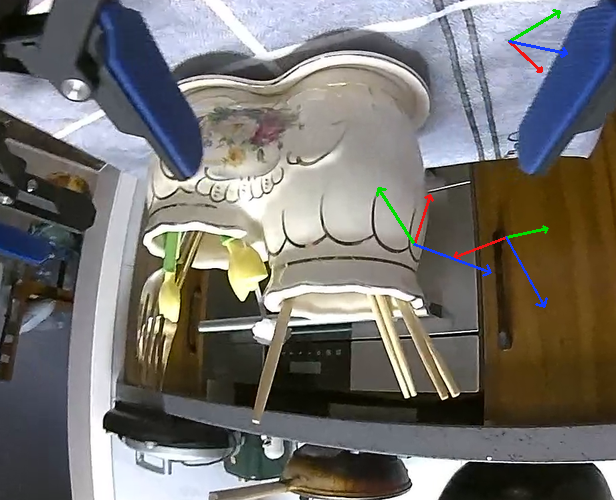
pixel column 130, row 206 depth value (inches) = 48.3
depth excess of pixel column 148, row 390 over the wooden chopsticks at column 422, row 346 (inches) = 29.5
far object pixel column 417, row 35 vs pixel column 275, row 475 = pixel column 275, row 475
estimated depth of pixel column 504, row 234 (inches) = 19.0
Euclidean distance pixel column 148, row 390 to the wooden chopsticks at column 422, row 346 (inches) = 36.6
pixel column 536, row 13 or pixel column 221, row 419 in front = pixel column 536, row 13
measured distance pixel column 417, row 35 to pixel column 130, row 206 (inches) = 47.0
